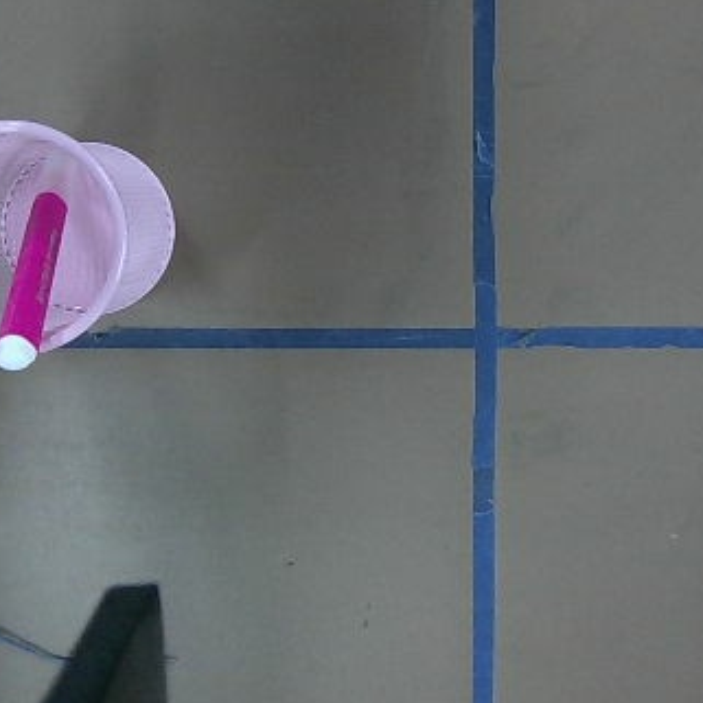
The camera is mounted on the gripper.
Q: Side offset from my fingertips to the pink pen at (22, 327) (centimeters)? Format: JSON Positive means right.
A: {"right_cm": -15.0}
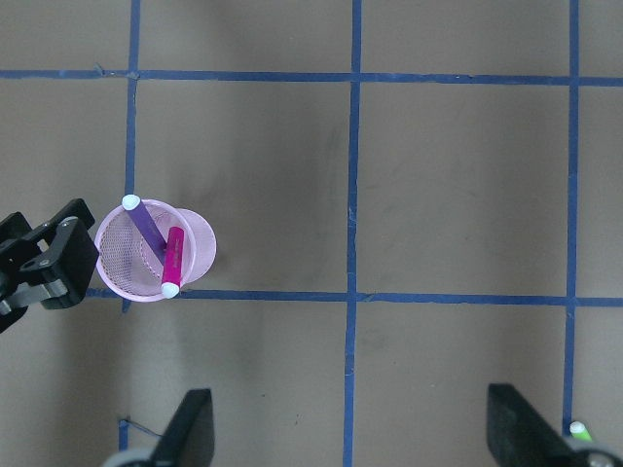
Q: Side offset from my fingertips to the pink pen at (171, 274) (centimeters)? Format: JSON Use signs: + is right.
A: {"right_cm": -13.1}
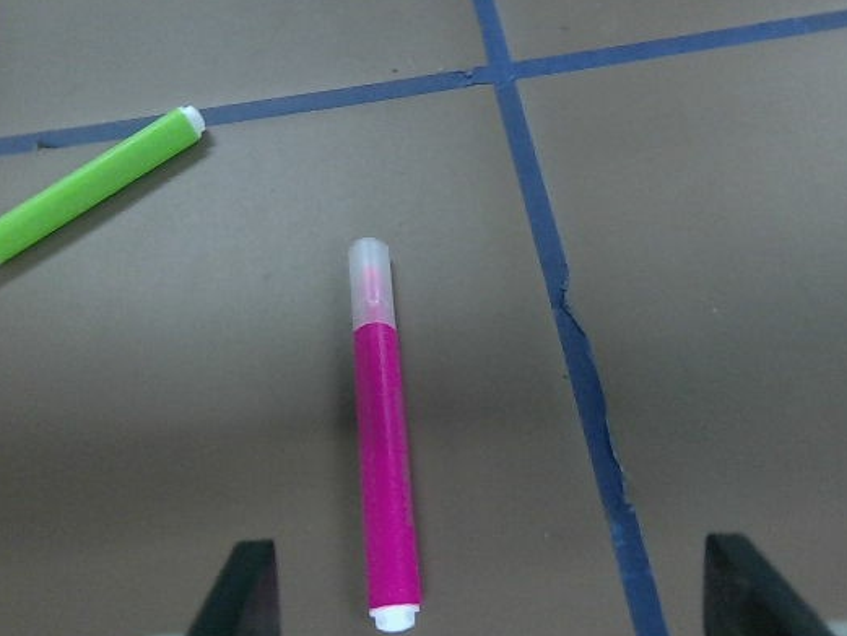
Q: Side offset from my fingertips to the pink pen at (392, 566) (centimeters)? Format: JSON Count right as positive.
A: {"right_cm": -2.4}
